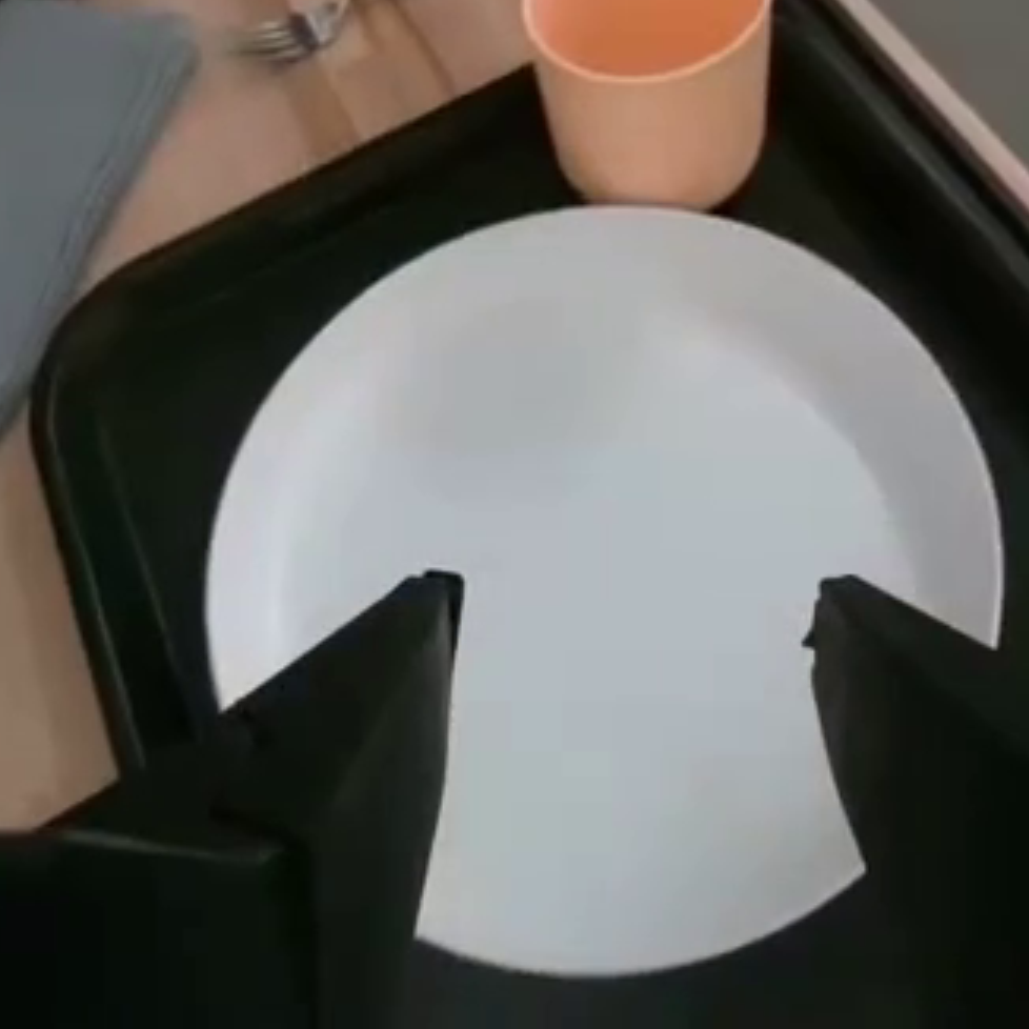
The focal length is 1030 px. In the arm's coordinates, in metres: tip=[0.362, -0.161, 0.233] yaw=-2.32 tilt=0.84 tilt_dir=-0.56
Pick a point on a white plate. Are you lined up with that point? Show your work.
White plate: pixel (594, 525)
Going straight down, the gripper lands at: (744, 848)
Gap right in the image: about -0.044 m
Gap up in the image: about 0.109 m
Image right, in the arm's axes = (cos(yaw), sin(yaw)) = (cos(-2.32), sin(-2.32)) = (-0.681, -0.732)
Image up, in the arm's axes = (-sin(yaw), cos(yaw)) = (0.732, -0.681)
Move = gap right * image right + gap up * image up = -0.044 * (-0.681, -0.732) + 0.109 * (0.732, -0.681) = (0.110, -0.042) m
New position = tip + move = (0.362, -0.161) + (0.110, -0.042) = (0.472, -0.203) m
Distance to move = sqrt(0.110^2 + (-0.042)^2) = 0.118 m
Lined up (within 0.02 m)? 0.118 >= 0.02, so no
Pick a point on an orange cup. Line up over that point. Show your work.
Orange cup: pixel (651, 42)
Going straight down, the gripper lands at: (744, 848)
Gap right in the image: about -0.012 m
Gap up in the image: about 0.288 m
Image right, in the arm's axes = (cos(yaw), sin(yaw)) = (cos(-2.32), sin(-2.32)) = (-0.681, -0.732)
Image up, in the arm's axes = (-sin(yaw), cos(yaw)) = (0.732, -0.681)
Move = gap right * image right + gap up * image up = -0.012 * (-0.681, -0.732) + 0.288 * (0.732, -0.681) = (0.219, -0.187) m
New position = tip + move = (0.362, -0.161) + (0.219, -0.187) = (0.581, -0.348) m
Distance to move = sqrt(0.219^2 + (-0.187)^2) = 0.288 m
Lined up before moving (within 0.02 m)? 0.288 >= 0.02, so no
